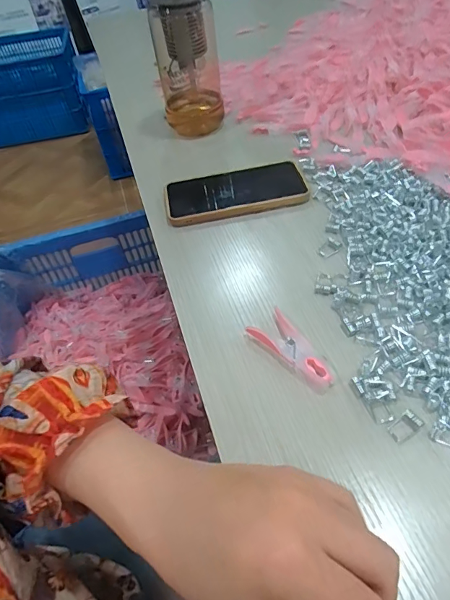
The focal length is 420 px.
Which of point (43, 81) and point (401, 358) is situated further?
point (43, 81)

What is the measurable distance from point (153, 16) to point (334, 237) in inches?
13.97

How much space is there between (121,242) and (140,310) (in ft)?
0.93

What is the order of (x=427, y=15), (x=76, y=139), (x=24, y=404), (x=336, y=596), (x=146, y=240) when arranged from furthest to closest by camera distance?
(x=76, y=139) → (x=146, y=240) → (x=427, y=15) → (x=24, y=404) → (x=336, y=596)

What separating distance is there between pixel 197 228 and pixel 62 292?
0.79m

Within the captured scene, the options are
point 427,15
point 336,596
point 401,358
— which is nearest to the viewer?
point 336,596

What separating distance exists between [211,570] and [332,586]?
0.05 metres

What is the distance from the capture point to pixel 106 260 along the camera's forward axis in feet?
3.59

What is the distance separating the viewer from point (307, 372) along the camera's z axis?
0.32 m

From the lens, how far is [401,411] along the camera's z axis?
29.4cm

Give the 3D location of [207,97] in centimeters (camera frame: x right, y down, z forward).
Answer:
(-2.4, -28.2, 57.0)

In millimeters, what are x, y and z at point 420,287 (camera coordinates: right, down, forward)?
(168, -11, 356)

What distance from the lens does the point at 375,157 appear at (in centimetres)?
48.8

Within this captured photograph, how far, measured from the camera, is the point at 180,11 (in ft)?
1.51

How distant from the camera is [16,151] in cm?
210.2

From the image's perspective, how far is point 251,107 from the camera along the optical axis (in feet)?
1.95

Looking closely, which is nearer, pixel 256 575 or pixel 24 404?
pixel 256 575

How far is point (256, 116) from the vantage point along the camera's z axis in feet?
1.94

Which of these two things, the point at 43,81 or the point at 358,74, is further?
the point at 43,81

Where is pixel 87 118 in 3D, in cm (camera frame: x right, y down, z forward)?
(-72.5, -95.8, 217.7)

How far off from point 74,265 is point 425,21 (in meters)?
0.92

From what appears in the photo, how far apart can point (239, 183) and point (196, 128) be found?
142 mm

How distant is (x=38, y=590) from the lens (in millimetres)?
280
